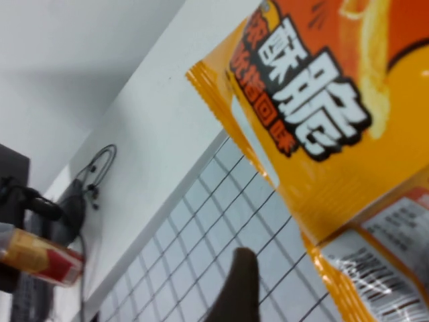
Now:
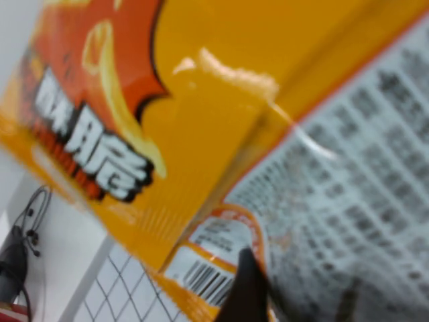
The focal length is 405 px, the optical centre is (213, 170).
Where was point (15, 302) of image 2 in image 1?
[70, 247]
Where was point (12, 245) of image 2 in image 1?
[72, 196]
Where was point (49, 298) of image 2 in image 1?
[104, 248]
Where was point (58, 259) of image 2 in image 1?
[116, 214]
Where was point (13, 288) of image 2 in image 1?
[68, 235]
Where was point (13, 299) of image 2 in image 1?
[66, 245]
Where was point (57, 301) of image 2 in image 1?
[111, 252]
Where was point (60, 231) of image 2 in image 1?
[121, 188]
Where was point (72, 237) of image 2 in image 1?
[133, 196]
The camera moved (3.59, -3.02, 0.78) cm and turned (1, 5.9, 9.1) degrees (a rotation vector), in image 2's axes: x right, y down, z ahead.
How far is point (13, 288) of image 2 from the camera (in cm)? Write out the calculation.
Match in image 1: (68, 235)
Lens distortion: small
With the camera's turn undone = (68, 235) rotated by (-1, -5.9, -9.1) degrees = (32, 272)
Disparity in x = 32 - 13 = 19 px
Pixels from centre = 32 - 213 = -181 px
Depth = (focal length × move right - pixels from centre × move ahead) / disparity = (405 × 3.59 - (-181) × 0.78) / 19 = (1453.95 - (-141.18)) / 19 = 1595.13 / 19 = 84.0 cm
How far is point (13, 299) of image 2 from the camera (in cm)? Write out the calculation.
Match in image 1: (66, 245)
Lens distortion: small
With the camera's turn undone = (66, 245) rotated by (-1, -5.9, -9.1) degrees = (32, 282)
Disparity in x = 32 - 13 = 19 px
Pixels from centre = 32 - 213 = -181 px
Depth = (focal length × move right - pixels from centre × move ahead) / disparity = (405 × 3.59 - (-181) × 0.78) / 19 = (1453.95 - (-141.18)) / 19 = 1595.13 / 19 = 84.0 cm
